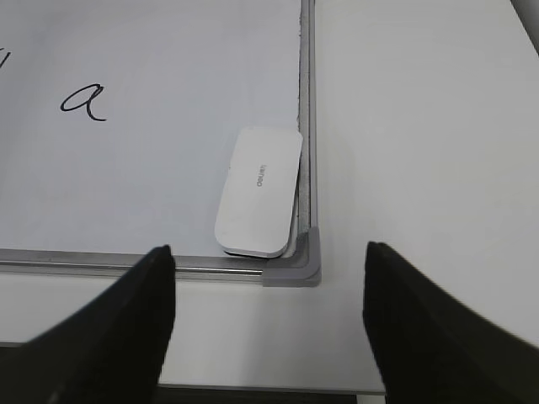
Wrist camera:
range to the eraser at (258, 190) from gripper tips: 24.2 centimetres.
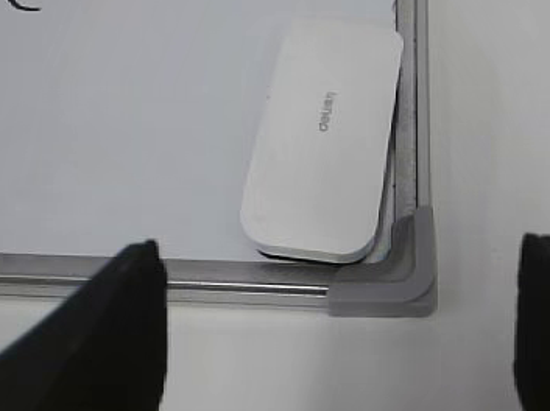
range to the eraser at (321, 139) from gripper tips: 24.4 centimetres.
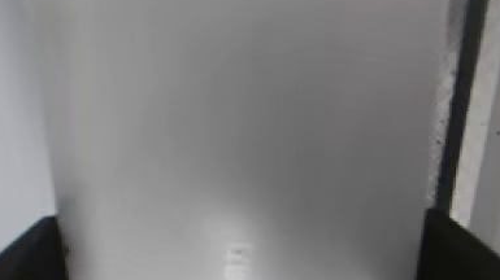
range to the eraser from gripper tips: 3.8 centimetres.
